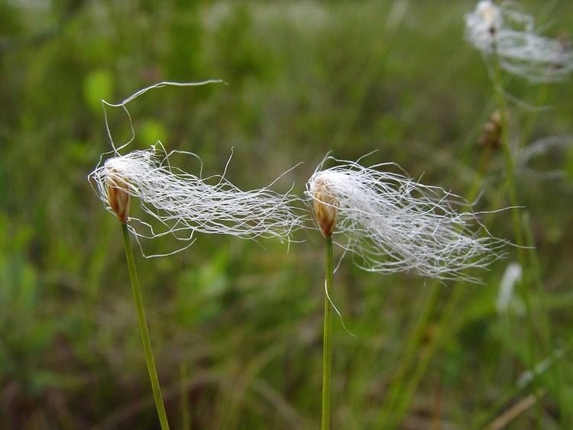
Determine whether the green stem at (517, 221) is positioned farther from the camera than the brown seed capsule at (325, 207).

Yes.

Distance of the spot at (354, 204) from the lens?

Around 10.8 centimetres.

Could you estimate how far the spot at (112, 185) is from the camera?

Around 10.1 centimetres.

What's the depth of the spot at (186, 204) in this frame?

Around 11.1 centimetres.

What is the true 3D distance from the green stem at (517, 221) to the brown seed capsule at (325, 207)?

Around 5.5 centimetres.

